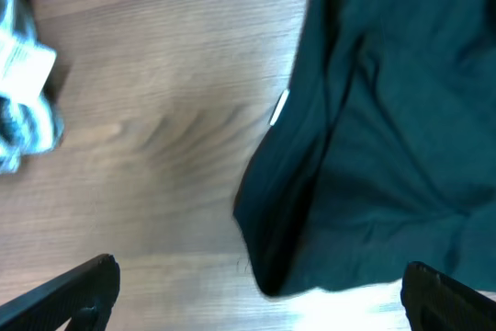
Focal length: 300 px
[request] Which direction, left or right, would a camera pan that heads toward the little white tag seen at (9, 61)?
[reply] Left
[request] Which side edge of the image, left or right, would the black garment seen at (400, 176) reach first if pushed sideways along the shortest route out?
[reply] Right
